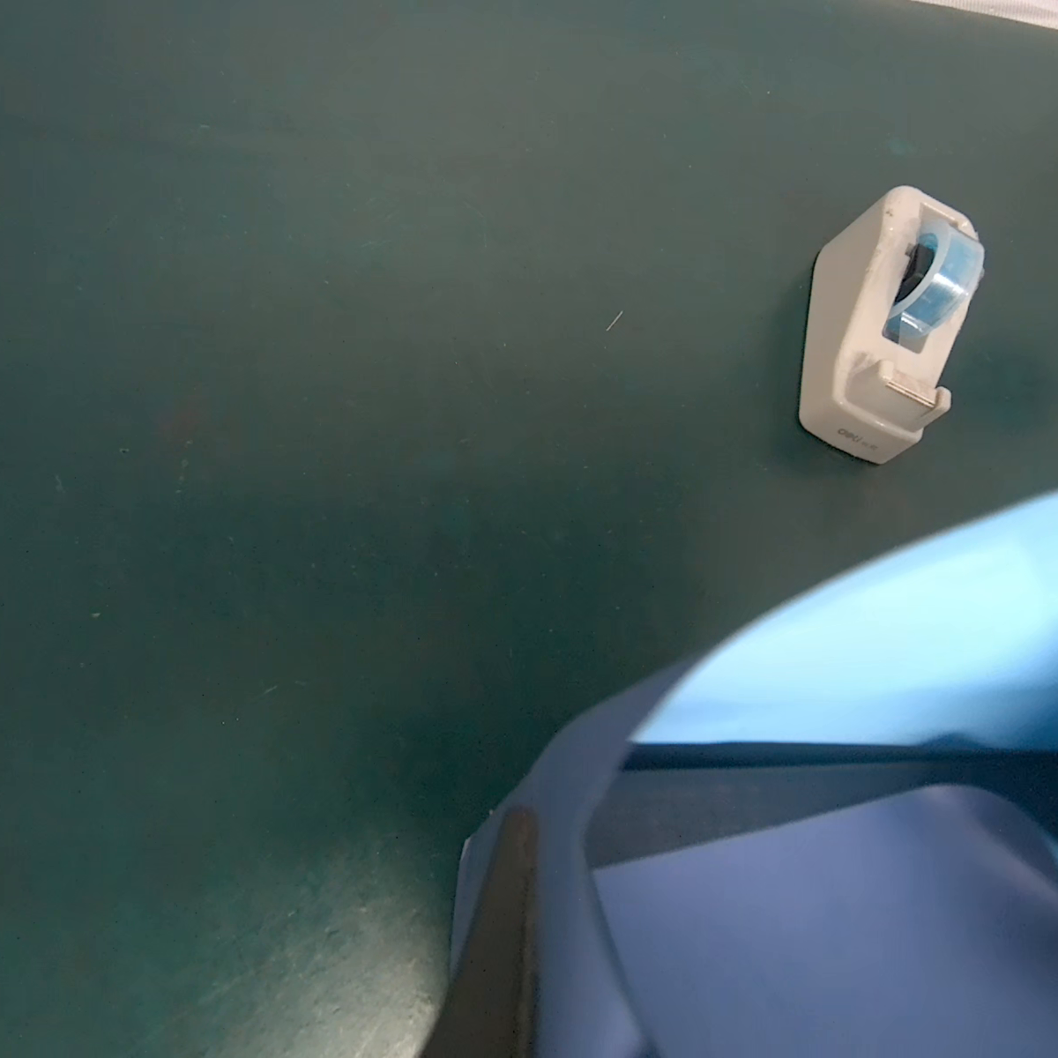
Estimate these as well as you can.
How long is the white tape dispenser at (876, 339) at its longest point? Answer in cm. Just the number.
12.3
